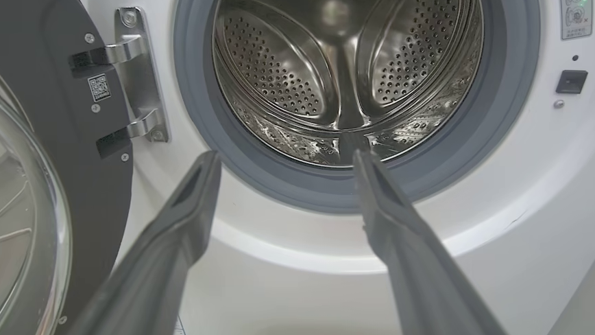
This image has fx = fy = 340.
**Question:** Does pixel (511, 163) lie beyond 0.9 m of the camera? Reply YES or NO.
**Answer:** NO

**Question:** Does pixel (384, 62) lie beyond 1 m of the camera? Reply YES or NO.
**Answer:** NO

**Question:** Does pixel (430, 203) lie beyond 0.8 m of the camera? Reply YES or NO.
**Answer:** NO

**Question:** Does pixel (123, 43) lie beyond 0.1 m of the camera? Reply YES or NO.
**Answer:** YES

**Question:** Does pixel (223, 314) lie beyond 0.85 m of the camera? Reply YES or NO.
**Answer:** NO

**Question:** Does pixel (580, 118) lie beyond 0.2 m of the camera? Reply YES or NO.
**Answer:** YES

